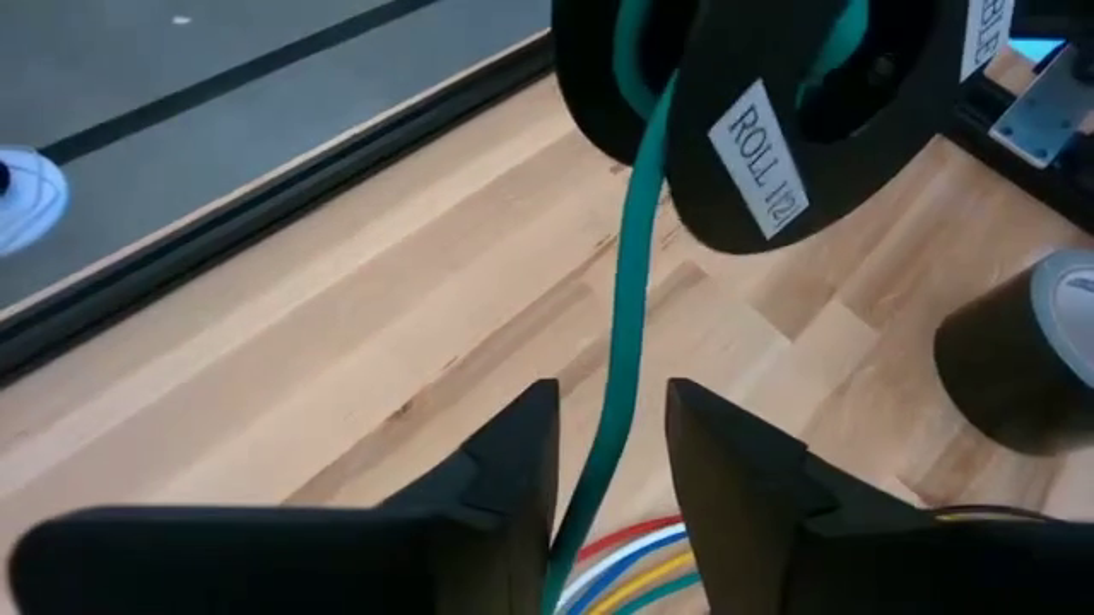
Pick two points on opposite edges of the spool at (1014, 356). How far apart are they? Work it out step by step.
Physical size ~ 10.4 cm
Edges: (1014, 277), (1014, 448)
Apparent size = 448 - 277 = 171 px
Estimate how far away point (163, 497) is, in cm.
26.7
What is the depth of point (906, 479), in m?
0.322
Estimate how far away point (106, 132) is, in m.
1.353
